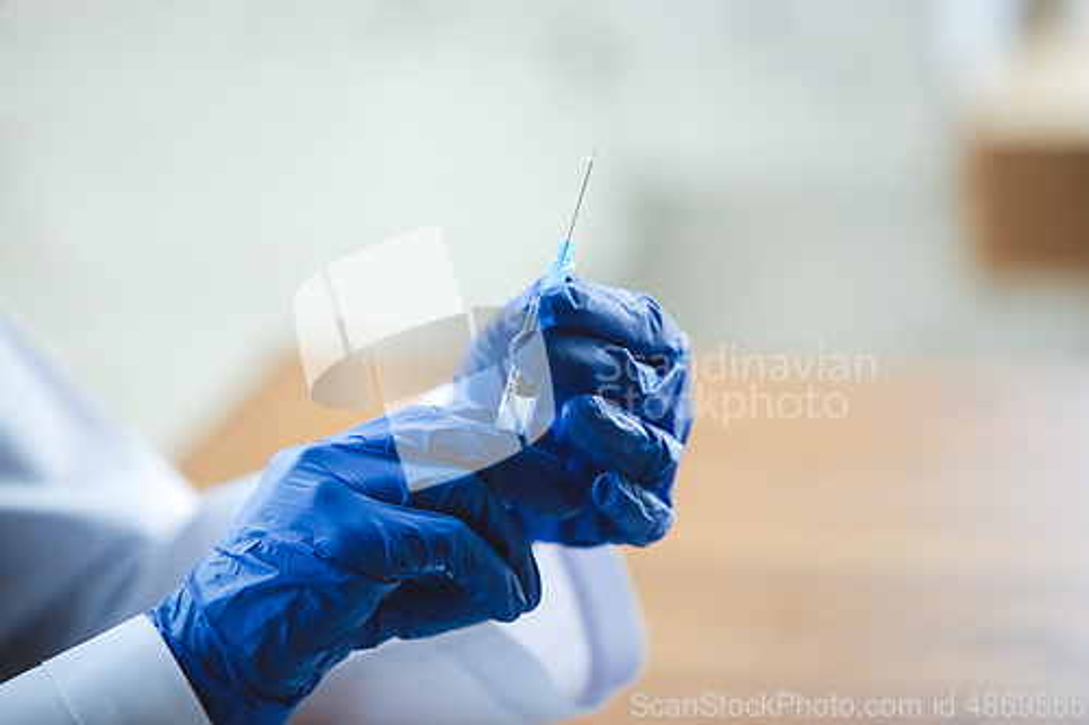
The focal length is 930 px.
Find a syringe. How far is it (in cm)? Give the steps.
Position in the image: (517, 379)
Opposite edges: (508, 429), (591, 151)
Apparent size = √((591 - 508)² + (429 - 151)²) = 290 px
True size ≈ 9.8 cm
Distance = focal length · true size / apparent size = 930 · 9.8 / 290 = 31.4 cm
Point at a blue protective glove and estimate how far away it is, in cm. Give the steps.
Position in the image: (595, 416)
Opposite edges: (593, 284), (595, 543)
Apparent size = √((595 - 593)² + (543 - 284)²) = 259 px
True size ≈ 8.9 cm
Distance = focal length · true size / apparent size = 930 · 8.9 / 259 = 32.0 cm
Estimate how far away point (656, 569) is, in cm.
43.9
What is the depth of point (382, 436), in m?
0.314
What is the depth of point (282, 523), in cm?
28.8
